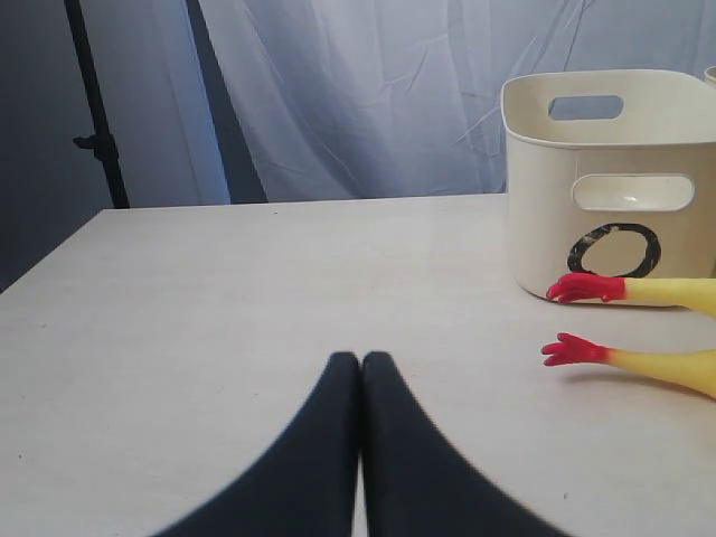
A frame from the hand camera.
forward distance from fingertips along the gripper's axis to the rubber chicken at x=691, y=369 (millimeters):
199
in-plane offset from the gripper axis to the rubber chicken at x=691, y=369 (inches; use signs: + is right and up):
8.2, -4.9
